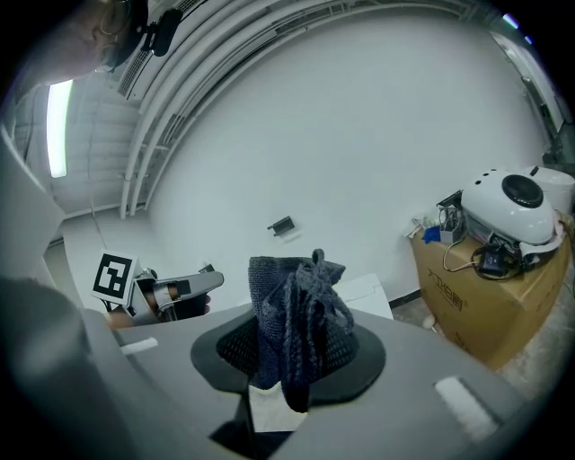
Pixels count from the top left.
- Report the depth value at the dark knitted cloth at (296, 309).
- That's 74mm.
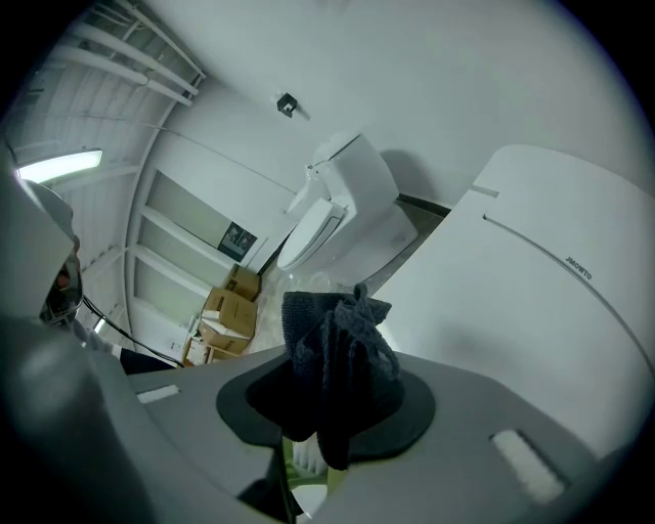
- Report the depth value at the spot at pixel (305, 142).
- That's 1761mm.
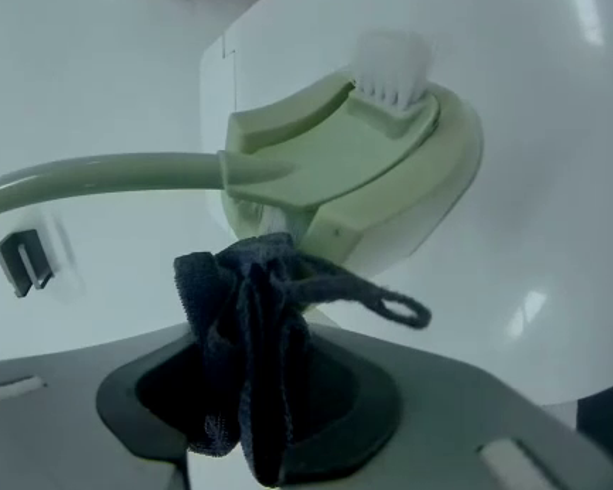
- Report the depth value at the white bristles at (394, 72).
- That's 71mm.
